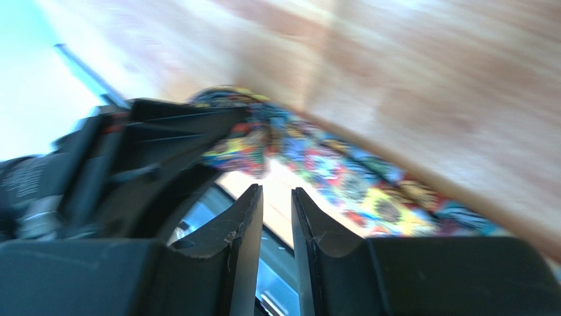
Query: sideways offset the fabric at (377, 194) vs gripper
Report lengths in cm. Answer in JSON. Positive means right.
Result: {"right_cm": 5.5}
